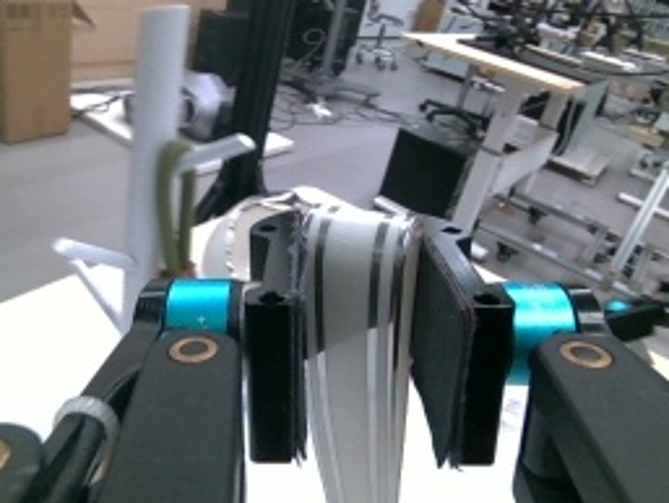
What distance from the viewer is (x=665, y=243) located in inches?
107.23

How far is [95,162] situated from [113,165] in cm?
6.5

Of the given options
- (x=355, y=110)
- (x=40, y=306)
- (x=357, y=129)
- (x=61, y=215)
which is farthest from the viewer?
(x=355, y=110)

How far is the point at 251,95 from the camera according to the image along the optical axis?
142.3cm

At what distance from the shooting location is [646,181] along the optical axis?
3691 mm

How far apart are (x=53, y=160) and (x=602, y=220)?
249.0 cm

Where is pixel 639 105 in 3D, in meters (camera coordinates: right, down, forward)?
(2.640, -1.275, 5.025)

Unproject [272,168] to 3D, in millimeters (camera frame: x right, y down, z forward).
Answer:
(-274, -361, 2413)

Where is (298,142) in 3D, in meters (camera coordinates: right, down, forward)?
(-0.185, -0.543, 2.772)

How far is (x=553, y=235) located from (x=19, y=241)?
208.7 centimetres

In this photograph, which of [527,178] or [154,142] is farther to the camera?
[527,178]

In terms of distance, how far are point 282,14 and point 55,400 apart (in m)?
1.193

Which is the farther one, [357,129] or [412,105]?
[412,105]

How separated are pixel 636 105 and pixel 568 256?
11.145ft

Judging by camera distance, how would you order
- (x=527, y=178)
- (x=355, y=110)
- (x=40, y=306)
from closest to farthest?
(x=40, y=306), (x=527, y=178), (x=355, y=110)

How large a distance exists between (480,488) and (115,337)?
11.12 inches

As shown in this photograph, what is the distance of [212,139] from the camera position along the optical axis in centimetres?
235.9

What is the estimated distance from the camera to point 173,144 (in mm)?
247

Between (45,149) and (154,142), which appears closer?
(154,142)

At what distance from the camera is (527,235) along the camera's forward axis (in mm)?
2456

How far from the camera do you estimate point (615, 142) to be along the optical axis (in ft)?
14.160

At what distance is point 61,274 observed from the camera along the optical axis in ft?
4.729

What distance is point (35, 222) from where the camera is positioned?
1608 millimetres
